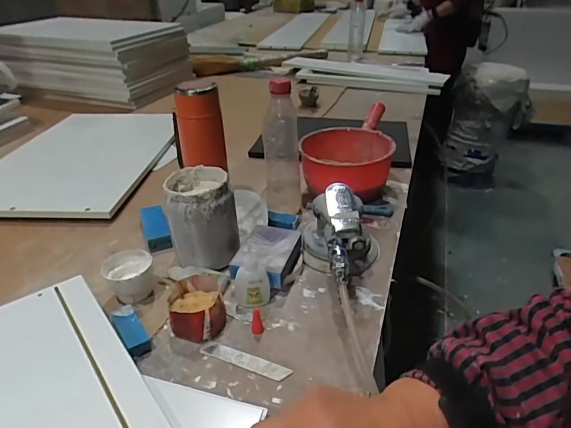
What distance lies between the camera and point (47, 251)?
63.9 cm

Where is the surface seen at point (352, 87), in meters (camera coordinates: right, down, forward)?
(0.226, -0.426, 1.419)

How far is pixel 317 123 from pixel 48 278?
75.7 centimetres

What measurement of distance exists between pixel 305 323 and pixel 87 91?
3.774 feet

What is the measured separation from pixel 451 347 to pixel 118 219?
0.573 metres

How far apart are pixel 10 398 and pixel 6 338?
0.074m

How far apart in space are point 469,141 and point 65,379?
251.5 centimetres

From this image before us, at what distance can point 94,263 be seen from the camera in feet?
2.014

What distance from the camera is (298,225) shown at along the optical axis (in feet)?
2.275

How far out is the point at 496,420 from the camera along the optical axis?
301mm

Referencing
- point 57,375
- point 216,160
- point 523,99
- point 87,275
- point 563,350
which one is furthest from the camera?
point 523,99

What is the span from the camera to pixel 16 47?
127.5cm

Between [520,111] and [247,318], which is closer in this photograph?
[247,318]

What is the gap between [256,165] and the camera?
2.968ft

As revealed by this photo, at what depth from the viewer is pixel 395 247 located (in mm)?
631

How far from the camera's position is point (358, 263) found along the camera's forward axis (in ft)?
1.928

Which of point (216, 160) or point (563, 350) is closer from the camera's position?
point (563, 350)

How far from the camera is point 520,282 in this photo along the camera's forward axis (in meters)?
1.823

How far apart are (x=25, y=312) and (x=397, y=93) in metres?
1.232

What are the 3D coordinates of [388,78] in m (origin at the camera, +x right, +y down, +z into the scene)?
(0.358, -0.473, 1.467)

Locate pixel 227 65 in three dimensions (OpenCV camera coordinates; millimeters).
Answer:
(-225, -581, 1641)

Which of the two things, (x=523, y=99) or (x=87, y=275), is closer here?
(x=87, y=275)

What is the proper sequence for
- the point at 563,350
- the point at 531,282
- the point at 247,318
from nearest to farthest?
the point at 563,350, the point at 247,318, the point at 531,282
